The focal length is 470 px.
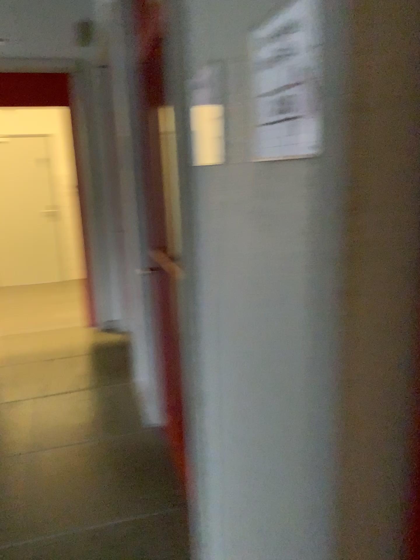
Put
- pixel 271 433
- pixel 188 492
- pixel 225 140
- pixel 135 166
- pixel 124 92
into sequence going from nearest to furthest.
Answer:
pixel 271 433, pixel 225 140, pixel 188 492, pixel 135 166, pixel 124 92

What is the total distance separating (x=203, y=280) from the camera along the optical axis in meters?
1.08

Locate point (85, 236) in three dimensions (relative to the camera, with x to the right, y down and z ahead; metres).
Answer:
(-1.16, -0.35, 4.37)

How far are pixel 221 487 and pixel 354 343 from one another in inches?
25.4

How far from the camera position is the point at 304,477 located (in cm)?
65

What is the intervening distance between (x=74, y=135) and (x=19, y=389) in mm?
2255

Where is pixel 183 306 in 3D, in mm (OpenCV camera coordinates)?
(-68, 87, 1255)

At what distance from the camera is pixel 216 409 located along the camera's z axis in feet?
3.55

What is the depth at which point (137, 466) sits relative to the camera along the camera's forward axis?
94.5 inches

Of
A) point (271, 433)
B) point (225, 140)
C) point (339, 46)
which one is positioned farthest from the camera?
point (225, 140)

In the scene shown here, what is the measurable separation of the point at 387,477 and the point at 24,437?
8.46 ft

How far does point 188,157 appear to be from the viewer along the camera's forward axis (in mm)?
1081

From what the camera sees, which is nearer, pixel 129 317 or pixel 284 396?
pixel 284 396

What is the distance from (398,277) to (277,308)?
8.8 inches

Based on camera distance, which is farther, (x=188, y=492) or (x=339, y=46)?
(x=188, y=492)

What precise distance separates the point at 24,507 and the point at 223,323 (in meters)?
1.73

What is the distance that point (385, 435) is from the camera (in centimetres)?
61

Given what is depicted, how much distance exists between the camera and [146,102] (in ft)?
5.29

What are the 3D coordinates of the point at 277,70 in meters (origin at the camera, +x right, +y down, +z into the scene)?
(0.10, -0.29, 0.67)

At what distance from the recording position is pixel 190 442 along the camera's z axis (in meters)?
1.35

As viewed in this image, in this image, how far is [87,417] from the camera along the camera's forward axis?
114 inches

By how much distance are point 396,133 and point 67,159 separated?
4150 mm

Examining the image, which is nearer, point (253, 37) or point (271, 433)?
point (253, 37)
